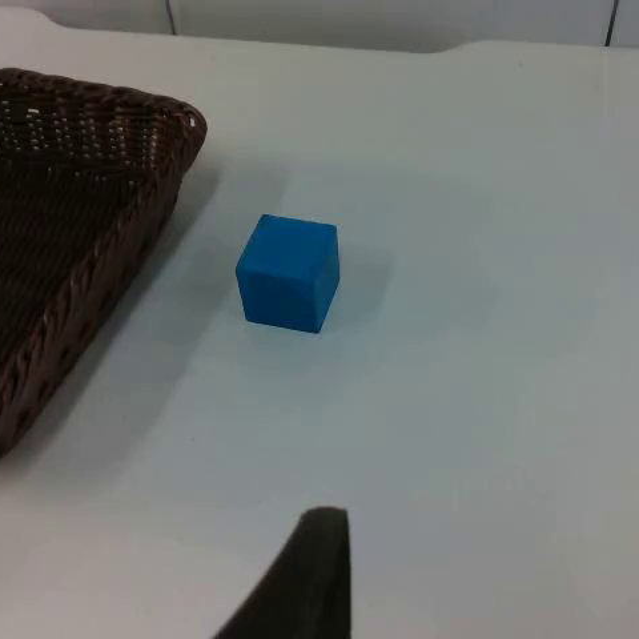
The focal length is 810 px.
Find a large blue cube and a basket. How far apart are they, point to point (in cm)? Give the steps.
Large blue cube: at (289, 273), depth ≈ 47.7 cm
Basket: at (95, 285), depth ≈ 45.1 cm
Gap across the image ≈ 10.4 cm
Depth gap = 47.7 − 45.1 = 2.6 cm
Total distance = √(gap across the image² + depth gap²) = √(10.4² + 2.6²) = 10.7 cm
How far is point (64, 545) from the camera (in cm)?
41.7
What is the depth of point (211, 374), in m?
0.49
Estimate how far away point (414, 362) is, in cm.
49.3
